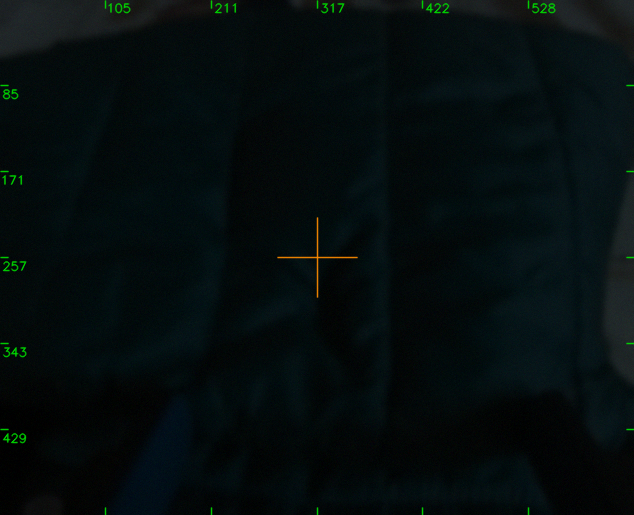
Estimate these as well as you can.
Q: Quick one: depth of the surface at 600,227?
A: about 14.7 cm
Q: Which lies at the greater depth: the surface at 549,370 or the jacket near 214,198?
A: the jacket near 214,198
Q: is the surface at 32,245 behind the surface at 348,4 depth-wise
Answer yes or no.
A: no
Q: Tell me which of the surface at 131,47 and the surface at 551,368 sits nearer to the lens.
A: the surface at 551,368
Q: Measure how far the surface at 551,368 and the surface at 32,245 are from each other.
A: about 14.8 cm
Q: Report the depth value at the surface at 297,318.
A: about 13.2 cm
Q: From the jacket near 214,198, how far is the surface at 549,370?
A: about 10.1 cm
